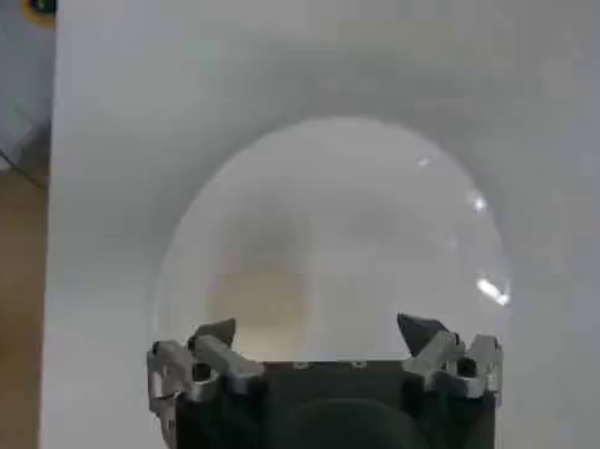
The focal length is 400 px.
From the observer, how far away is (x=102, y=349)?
0.977ft

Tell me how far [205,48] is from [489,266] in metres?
0.316

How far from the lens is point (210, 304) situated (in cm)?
31.3

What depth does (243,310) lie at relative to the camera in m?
0.322

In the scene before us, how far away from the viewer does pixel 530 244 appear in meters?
0.398

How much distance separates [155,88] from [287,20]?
122 mm

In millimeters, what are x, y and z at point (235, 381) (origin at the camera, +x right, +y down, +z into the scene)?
(-21, 50, 127)

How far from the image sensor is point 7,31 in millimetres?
668

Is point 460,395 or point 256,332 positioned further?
point 256,332

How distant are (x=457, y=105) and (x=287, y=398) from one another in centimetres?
33.7

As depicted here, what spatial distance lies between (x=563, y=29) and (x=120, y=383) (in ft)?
1.726

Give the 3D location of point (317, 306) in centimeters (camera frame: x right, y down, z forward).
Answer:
(1.5, 7.0, 33.9)

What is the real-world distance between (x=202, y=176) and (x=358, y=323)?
0.600ft

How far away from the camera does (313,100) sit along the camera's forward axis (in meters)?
0.337

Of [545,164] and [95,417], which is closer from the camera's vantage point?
[95,417]

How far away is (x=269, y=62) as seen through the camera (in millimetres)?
328

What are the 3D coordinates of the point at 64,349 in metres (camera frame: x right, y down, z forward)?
(-0.175, 0.093, 0.292)

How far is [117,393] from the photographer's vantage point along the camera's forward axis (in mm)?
301

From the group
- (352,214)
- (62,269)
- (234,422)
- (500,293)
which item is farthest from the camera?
(500,293)

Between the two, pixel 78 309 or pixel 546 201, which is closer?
pixel 78 309

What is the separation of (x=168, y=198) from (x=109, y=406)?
165mm

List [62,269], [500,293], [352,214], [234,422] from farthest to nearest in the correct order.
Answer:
[500,293], [352,214], [62,269], [234,422]

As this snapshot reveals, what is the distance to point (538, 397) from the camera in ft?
1.331
